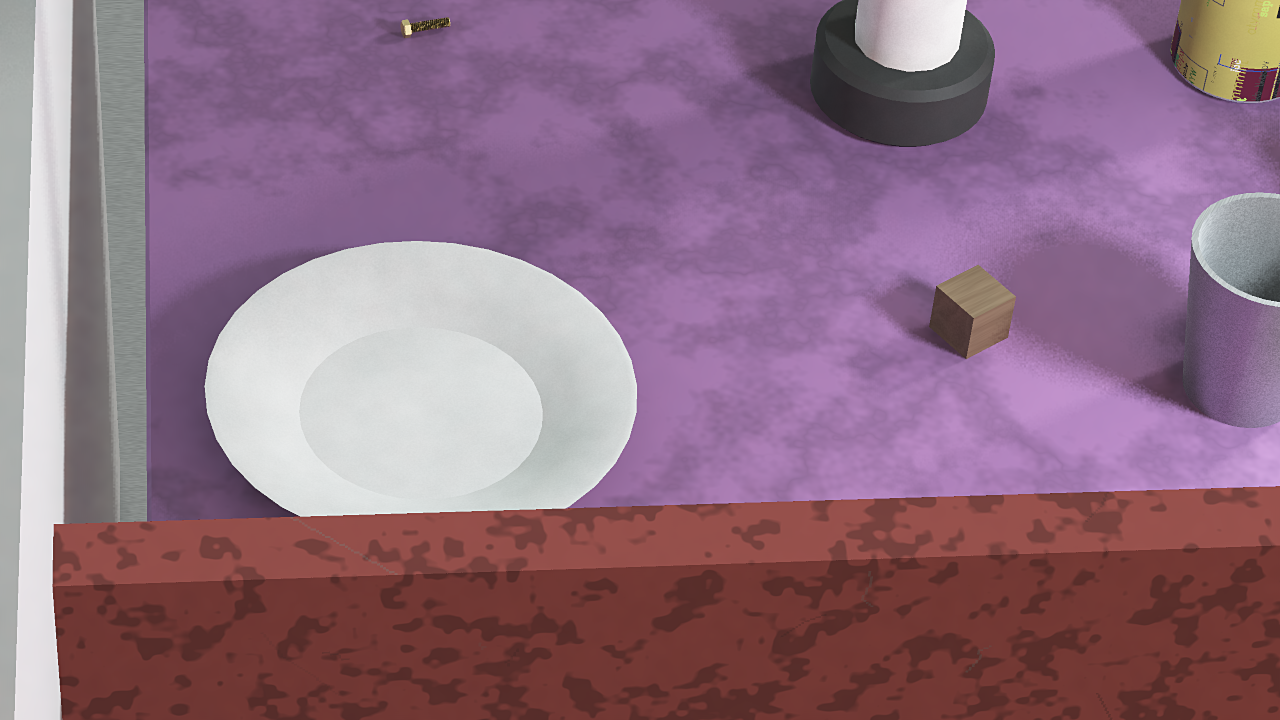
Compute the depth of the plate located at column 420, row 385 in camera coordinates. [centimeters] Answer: 149
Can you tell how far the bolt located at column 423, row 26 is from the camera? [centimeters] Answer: 166
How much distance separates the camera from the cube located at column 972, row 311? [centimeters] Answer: 151
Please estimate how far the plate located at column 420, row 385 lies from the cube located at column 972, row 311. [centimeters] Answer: 25
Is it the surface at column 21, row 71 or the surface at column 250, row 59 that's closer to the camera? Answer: surface at column 21, row 71
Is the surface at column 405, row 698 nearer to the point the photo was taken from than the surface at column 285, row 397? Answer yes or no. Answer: Yes
